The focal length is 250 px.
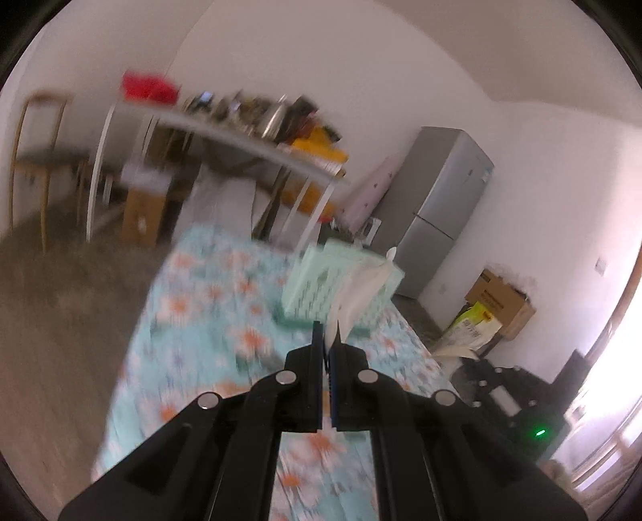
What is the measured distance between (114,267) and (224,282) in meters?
0.90

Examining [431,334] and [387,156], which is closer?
[431,334]

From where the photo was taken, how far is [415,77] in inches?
69.70

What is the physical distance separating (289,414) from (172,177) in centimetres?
124.2

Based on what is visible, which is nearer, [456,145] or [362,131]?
[456,145]

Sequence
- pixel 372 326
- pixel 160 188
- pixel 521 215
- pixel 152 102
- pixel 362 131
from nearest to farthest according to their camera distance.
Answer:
pixel 372 326
pixel 152 102
pixel 160 188
pixel 521 215
pixel 362 131

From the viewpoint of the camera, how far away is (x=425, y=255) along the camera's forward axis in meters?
2.10

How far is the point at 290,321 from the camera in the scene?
37.7 centimetres

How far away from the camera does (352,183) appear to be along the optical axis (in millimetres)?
2260

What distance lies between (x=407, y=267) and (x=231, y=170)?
166.2 centimetres

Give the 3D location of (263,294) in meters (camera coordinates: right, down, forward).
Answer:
(-0.100, 0.042, 0.417)

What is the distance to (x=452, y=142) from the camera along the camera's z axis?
5.354ft

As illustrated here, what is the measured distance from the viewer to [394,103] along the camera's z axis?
74.67 inches

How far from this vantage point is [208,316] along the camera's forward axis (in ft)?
0.97

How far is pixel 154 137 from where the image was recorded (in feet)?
3.95

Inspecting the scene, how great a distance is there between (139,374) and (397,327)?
1.716 ft

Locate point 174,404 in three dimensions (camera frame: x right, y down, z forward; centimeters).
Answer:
(-13.7, 12.6, 17.6)

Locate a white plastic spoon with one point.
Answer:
(361, 286)
